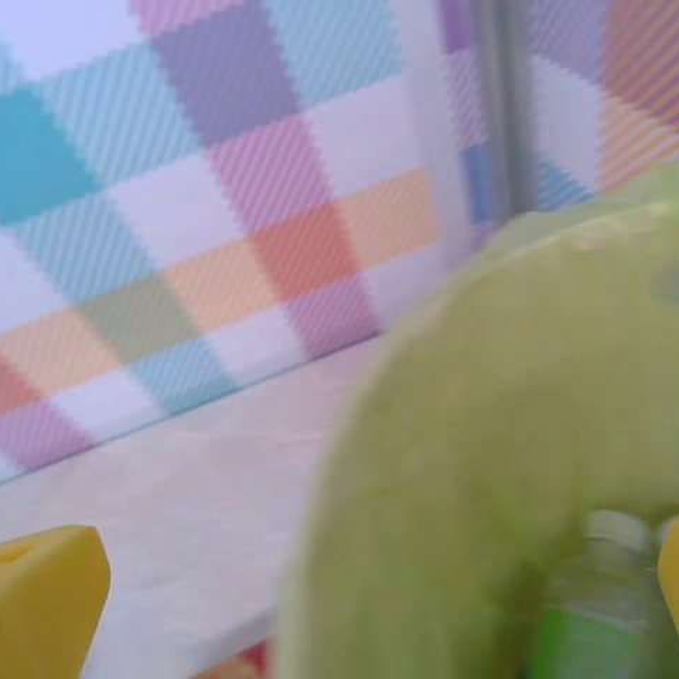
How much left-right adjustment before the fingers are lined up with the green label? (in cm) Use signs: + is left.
-9.5

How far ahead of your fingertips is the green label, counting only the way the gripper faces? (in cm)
10.2

